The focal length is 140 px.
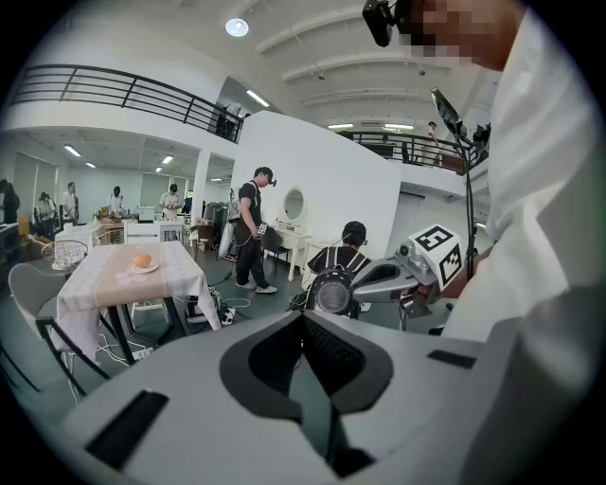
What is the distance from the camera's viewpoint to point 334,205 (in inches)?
90.60

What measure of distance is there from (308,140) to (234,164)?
2288 millimetres

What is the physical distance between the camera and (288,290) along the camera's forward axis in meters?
2.00

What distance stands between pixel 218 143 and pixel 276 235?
303.9 centimetres

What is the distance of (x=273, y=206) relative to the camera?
9.519 feet

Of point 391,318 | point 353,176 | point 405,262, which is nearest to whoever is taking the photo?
point 405,262

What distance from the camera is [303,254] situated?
2491 mm

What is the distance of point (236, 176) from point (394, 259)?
4168mm

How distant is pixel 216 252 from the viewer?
2.83 meters

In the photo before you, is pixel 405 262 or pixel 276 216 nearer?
pixel 405 262

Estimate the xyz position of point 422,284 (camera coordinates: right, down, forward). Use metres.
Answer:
(0.179, 0.064, 0.170)

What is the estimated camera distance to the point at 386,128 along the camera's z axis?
436.1 cm

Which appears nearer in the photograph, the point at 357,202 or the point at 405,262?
the point at 405,262

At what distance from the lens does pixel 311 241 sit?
2.24 m

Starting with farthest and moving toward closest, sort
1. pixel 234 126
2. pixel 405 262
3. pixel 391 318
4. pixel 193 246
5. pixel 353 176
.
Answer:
pixel 234 126
pixel 193 246
pixel 353 176
pixel 391 318
pixel 405 262

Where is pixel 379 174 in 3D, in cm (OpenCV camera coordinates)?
(117.3, -102.1, 191.0)

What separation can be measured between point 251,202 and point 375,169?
1875 millimetres

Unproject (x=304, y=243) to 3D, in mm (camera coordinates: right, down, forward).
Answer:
(35, 41, 2378)

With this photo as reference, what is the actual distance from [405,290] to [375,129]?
7.10m

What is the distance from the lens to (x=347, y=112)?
4655 mm

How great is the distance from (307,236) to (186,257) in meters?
1.86

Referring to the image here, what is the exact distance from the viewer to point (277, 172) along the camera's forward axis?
2.80m

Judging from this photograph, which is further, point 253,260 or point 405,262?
point 253,260
